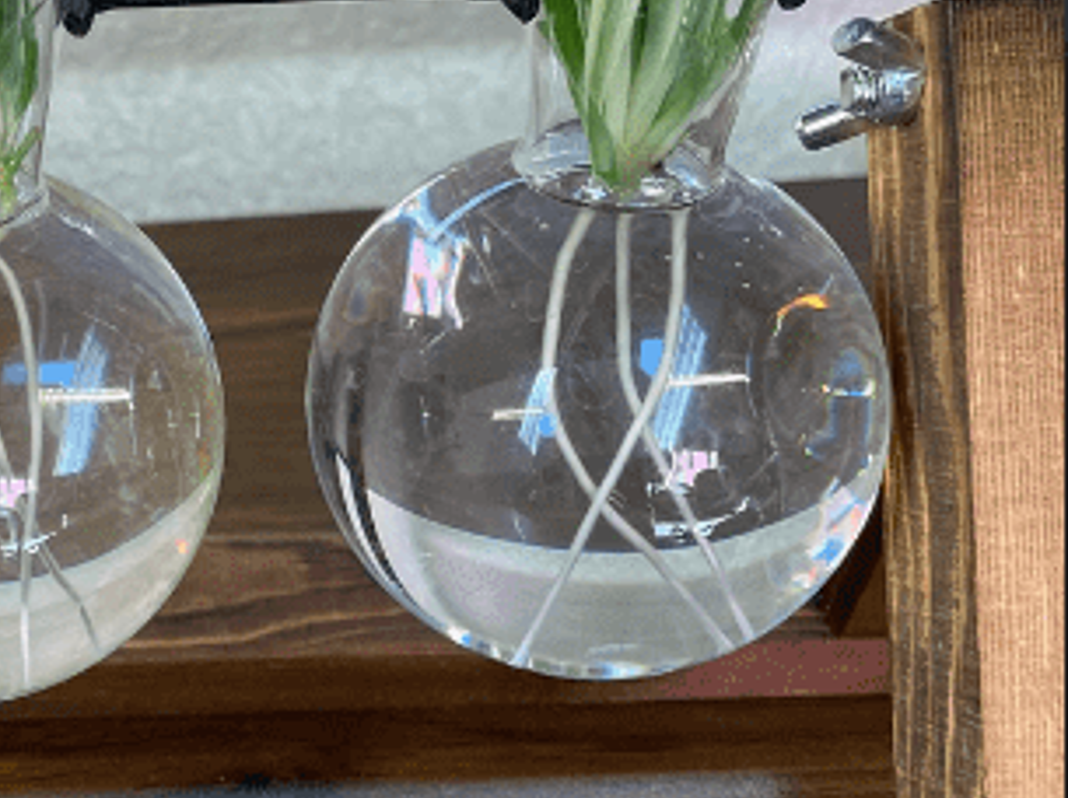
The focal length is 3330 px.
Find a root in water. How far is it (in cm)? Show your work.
Location: (625, 446)
Endpoints: (530, 666), (618, 215)
Apparent size = sqrt((618 - 530)^2 + (666 - 215)^2) = 460 px
Actual size: about 6.1 cm
Distance from the camera = focal length * actual size / apparent size = 3330 * 6.1 / 460 = 44.2 cm
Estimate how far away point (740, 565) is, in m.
0.45
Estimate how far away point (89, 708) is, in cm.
56.4
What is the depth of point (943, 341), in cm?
46.2
